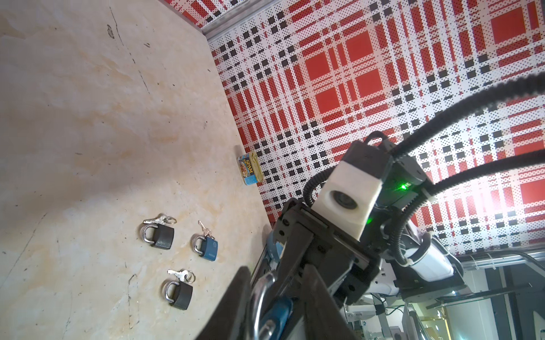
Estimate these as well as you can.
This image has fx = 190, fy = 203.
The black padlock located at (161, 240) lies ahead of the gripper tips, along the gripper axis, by 16 cm.
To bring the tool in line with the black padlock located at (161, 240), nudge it left.
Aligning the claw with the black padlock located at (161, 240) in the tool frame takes 17 cm to the left and 14 cm down.
